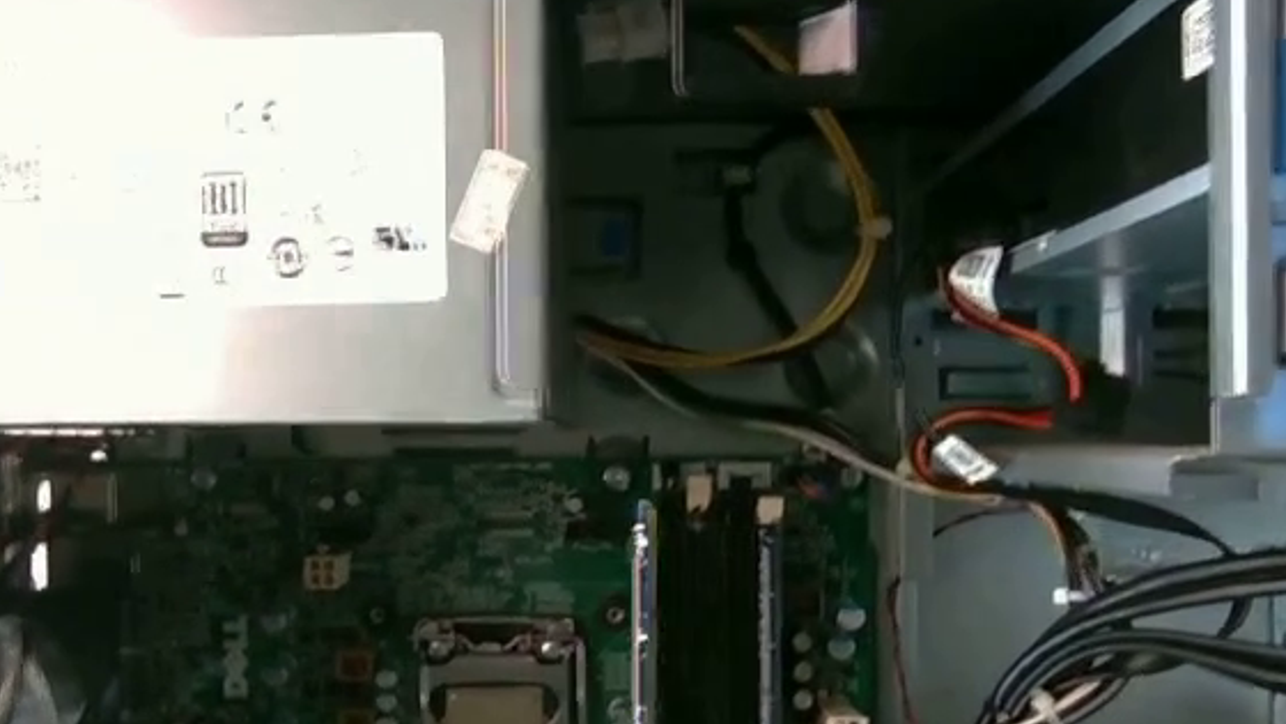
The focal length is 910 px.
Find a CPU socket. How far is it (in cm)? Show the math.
Position in the image: (504, 720)
Edge pixels: (421, 722), (584, 722)
Apparent size = 584 − 421 = 163 px
Physical size ≈ 5.1 cm
Depth = focal length × physical size ÷ apparent size = 910 × 5.1 ÷ 163 = 28.5 cm
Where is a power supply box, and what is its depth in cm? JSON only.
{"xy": [191, 173], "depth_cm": 14.5}
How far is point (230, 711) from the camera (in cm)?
28.9
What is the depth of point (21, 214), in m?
0.145
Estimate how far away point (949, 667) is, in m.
0.298
